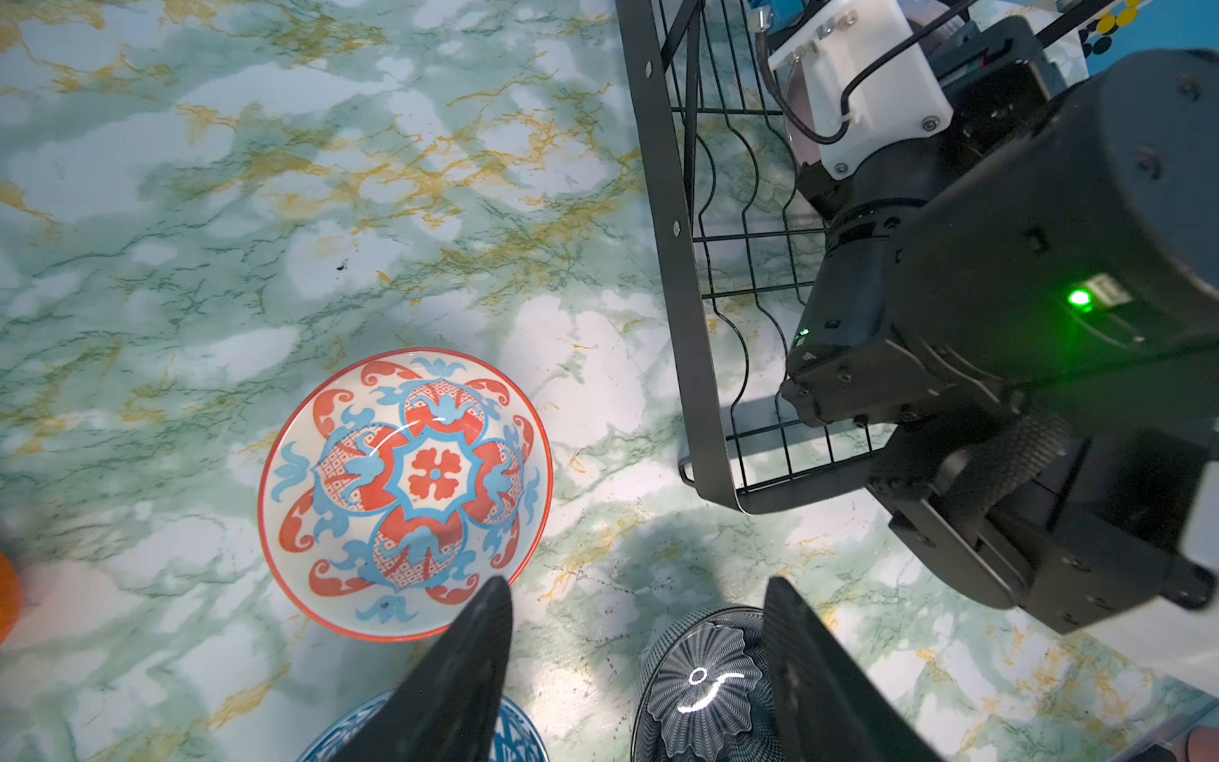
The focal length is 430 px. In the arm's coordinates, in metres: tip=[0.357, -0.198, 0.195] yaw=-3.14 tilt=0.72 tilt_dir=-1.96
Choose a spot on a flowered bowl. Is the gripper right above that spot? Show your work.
Flowered bowl: pixel (404, 493)
Where the gripper would land: (548, 513)
Gap right in the picture ≈ -0.074 m
Gap up in the picture ≈ 0.006 m
Picture right, in the arm's axes = (cos(yaw), sin(yaw)) = (cos(-3.14), sin(-3.14)) = (-1.000, -0.002)
Picture up, in the arm's axes = (-sin(yaw), cos(yaw)) = (0.002, -1.000)
Move = gap right × picture right + gap up × picture up = -0.074 × (-1.000, -0.002) + 0.006 × (0.002, -1.000) = (0.074, -0.006) m
Goal = tip + move = (0.357, -0.198) + (0.074, -0.006) = (0.431, -0.204) m
Distance to move = √(0.074² + (-0.006)²) = 0.074 m
Lined up (within 0.02 m)? 0.074 ≥ 0.02, so no
